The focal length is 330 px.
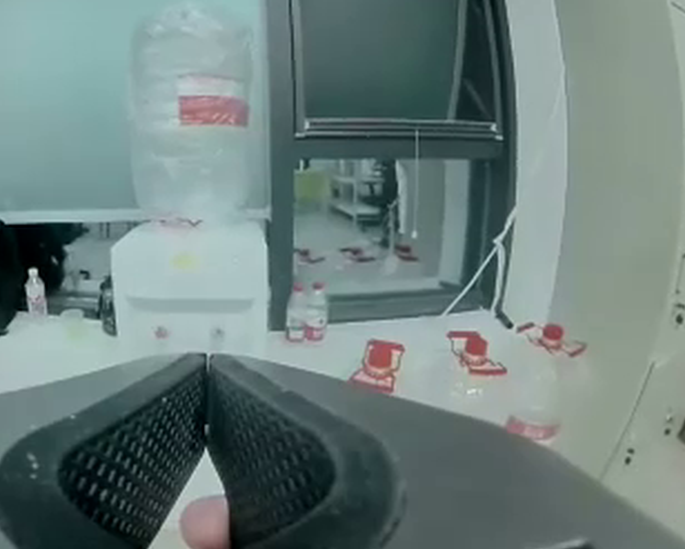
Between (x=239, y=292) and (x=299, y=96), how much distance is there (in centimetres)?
78.7

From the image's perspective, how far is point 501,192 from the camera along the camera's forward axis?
142.5cm

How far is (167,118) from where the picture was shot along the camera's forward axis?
1.669 feet

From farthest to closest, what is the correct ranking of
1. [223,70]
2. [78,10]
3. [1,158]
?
[1,158], [78,10], [223,70]

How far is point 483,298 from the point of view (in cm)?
161.1

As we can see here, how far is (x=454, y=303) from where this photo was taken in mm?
1576

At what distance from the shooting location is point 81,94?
34.43 inches

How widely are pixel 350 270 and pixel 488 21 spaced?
1.196 meters

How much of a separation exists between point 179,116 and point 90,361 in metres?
0.856

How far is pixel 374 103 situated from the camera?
1.251 m

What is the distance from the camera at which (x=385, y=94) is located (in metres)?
1.259

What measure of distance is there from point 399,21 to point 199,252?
1.253 m

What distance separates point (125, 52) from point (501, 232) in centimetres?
167.0

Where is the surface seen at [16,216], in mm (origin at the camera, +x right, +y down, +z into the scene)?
(-1305, -173, 934)

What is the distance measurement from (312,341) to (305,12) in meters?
1.195

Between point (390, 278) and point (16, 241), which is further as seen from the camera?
point (390, 278)

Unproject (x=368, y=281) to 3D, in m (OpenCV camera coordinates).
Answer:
(0.114, 0.030, 1.598)

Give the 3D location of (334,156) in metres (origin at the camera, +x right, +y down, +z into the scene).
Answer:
(-0.012, -0.411, 1.176)

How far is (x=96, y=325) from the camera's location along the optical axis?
1044 mm

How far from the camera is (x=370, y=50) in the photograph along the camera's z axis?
1.179m

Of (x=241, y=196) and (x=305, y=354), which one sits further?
(x=305, y=354)

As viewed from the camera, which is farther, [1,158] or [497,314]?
[497,314]

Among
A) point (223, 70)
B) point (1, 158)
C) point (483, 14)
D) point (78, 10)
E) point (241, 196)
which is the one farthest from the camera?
point (483, 14)
